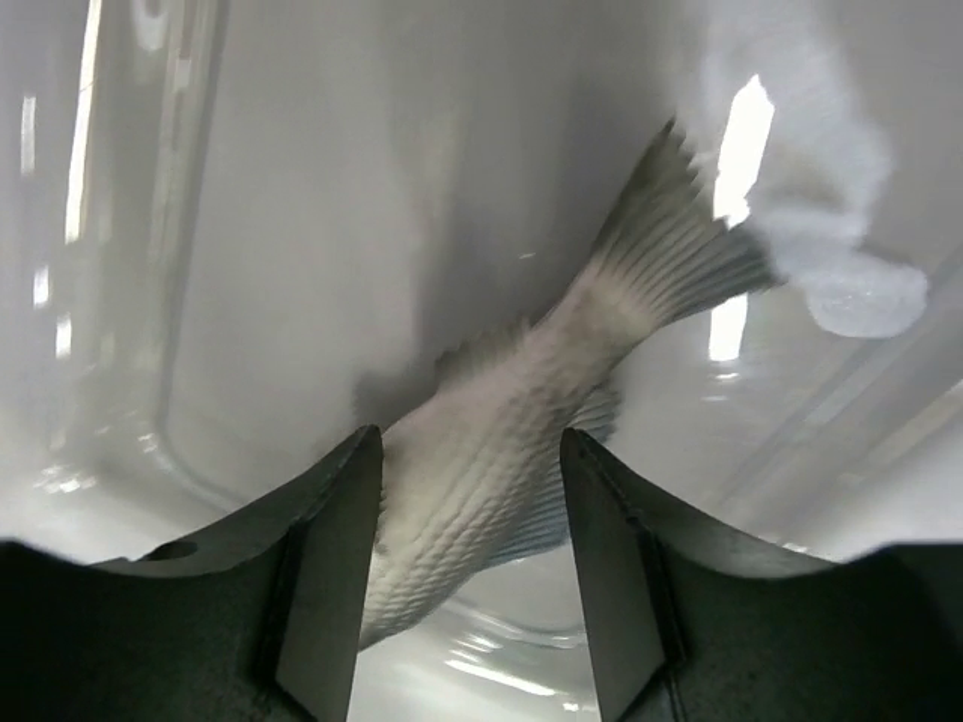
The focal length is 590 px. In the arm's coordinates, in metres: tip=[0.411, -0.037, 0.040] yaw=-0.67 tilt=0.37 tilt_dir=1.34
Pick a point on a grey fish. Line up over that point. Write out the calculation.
Grey fish: at (473, 458)
Where the gripper would land: (476, 442)
Offset right in the image ≈ 0.001 m
Offset up in the image ≈ 0.001 m
Image right, in the arm's axes = (cos(yaw), sin(yaw)) = (cos(-0.67), sin(-0.67)) = (0.784, -0.621)
Image up, in the arm's axes = (-sin(yaw), cos(yaw)) = (0.621, 0.784)
Move = offset right * image right + offset up * image up = 0.001 * (0.784, -0.621) + 0.001 * (0.621, 0.784) = (0.001, 0.000) m
New position = tip + move = (0.411, -0.037) + (0.001, 0.000) = (0.412, -0.037) m
Distance to move = sqrt(0.001^2 + 0.000^2) = 0.001 m
Already lined up (within 0.02 m)? 0.001 < 0.02, so yes
